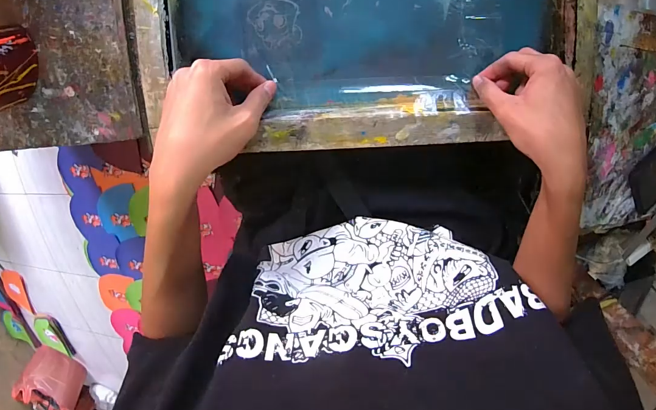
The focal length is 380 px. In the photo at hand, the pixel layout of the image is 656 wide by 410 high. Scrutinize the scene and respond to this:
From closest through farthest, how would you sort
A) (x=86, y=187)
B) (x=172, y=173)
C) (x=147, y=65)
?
1. (x=172, y=173)
2. (x=147, y=65)
3. (x=86, y=187)

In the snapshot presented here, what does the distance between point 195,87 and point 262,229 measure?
0.213m

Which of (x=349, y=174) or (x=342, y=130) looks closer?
(x=342, y=130)

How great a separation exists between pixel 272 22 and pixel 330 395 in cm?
31.9

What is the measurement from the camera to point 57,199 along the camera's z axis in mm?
1116

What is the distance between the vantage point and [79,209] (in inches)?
44.54

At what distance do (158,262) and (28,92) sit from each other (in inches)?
11.66

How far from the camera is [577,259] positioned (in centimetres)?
59.6

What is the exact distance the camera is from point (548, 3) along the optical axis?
0.295m

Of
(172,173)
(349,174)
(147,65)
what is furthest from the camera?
(349,174)

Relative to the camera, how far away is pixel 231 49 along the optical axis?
335 mm

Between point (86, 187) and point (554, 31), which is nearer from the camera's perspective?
point (554, 31)

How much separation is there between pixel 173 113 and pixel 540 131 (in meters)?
0.293

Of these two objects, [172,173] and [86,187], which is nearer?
[172,173]

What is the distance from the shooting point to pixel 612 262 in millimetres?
559

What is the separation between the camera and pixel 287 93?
0.351 m

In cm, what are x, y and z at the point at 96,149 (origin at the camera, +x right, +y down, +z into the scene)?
(-75.5, -15.8, 104.6)

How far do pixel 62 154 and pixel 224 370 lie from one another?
45.33 inches

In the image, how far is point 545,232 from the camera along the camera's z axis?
0.307m

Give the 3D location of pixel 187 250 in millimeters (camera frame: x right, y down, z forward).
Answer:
(-128, 44, 325)

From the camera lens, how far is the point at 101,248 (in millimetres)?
1210

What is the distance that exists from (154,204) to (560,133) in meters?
0.336

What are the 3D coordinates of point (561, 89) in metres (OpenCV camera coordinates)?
(0.192, -0.086, 0.250)
